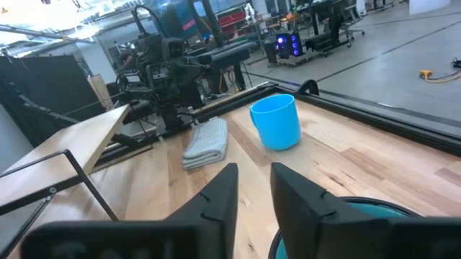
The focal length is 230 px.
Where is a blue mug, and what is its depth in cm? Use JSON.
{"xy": [277, 139], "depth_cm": 44.8}
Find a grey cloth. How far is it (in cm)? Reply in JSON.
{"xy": [205, 150], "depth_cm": 50.9}
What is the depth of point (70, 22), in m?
4.341
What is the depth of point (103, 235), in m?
0.035
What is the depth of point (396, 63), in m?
3.098
